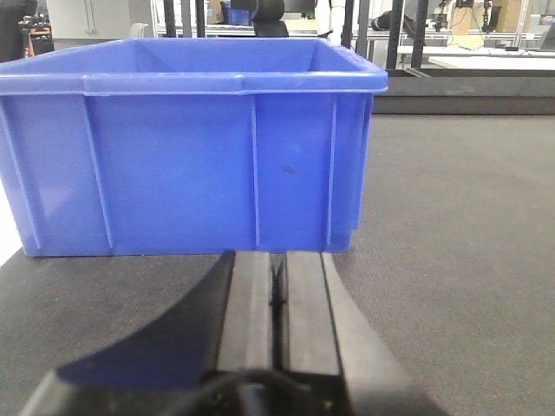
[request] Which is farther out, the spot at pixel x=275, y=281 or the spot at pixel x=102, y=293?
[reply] spot at pixel x=102, y=293
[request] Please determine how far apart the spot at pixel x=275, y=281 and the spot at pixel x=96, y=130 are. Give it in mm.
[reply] 289
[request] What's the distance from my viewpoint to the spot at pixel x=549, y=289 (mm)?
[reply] 362
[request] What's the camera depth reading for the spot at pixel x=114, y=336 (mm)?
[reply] 306
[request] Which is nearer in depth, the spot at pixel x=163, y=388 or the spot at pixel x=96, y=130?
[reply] spot at pixel x=163, y=388
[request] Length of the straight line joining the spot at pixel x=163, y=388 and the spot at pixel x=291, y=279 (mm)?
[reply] 43
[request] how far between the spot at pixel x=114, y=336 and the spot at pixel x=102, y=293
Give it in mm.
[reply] 59
